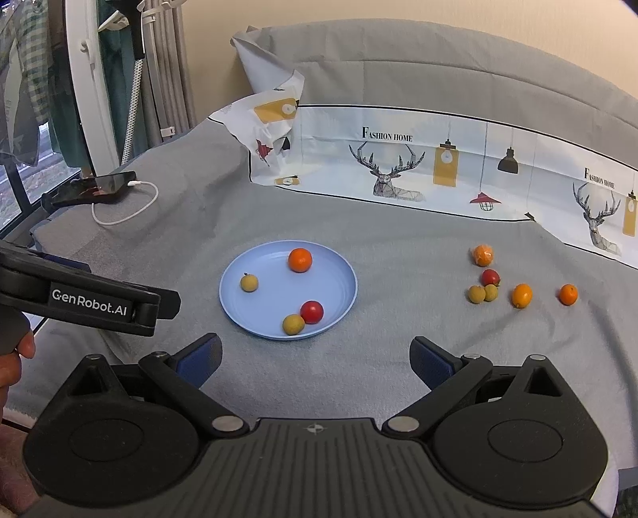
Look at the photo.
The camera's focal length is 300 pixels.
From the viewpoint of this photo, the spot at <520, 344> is 341 millimetres away.
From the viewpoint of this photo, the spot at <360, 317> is 405 millimetres away.
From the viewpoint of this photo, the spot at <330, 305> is 413 millimetres away.
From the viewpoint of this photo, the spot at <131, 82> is 669 millimetres away.
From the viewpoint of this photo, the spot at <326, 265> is 471 millimetres away.
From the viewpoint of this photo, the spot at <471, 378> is 75 millimetres away.
